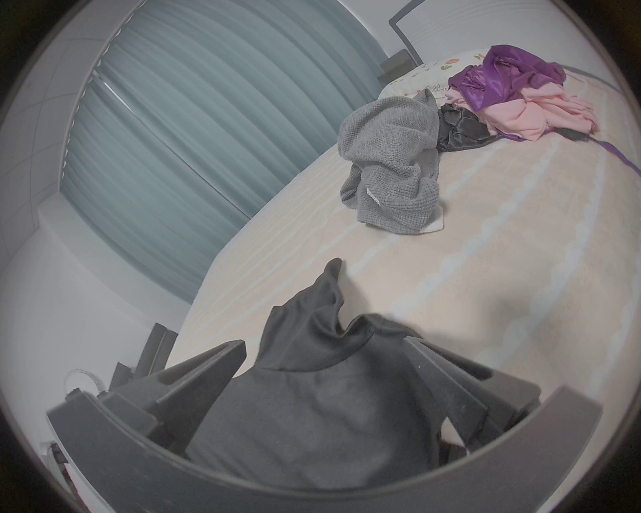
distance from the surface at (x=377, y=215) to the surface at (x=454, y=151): 19 cm
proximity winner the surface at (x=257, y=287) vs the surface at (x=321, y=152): The surface at (x=257, y=287)
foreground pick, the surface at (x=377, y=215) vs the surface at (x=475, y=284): The surface at (x=475, y=284)
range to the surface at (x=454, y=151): 21 cm
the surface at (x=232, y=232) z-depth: 152 cm
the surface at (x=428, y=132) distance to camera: 20 cm
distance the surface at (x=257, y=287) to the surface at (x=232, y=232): 138 cm
